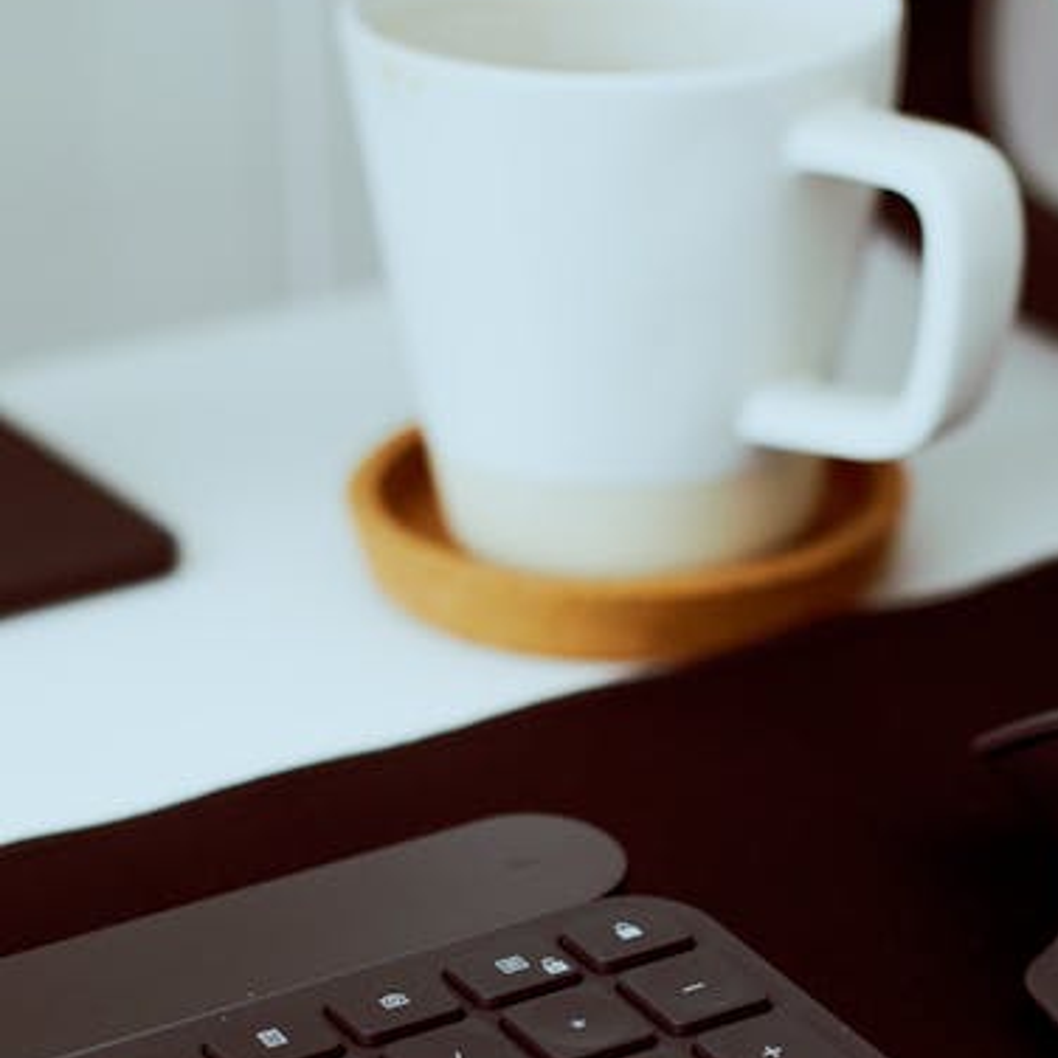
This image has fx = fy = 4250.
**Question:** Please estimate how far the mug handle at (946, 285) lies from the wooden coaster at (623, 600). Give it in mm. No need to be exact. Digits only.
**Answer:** 75

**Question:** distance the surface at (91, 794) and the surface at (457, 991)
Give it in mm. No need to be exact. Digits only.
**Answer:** 102

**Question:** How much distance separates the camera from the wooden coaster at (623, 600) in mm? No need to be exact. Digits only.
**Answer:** 681

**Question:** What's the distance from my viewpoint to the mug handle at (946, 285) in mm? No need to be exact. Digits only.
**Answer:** 649

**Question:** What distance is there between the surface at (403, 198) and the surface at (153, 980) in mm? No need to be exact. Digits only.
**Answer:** 154

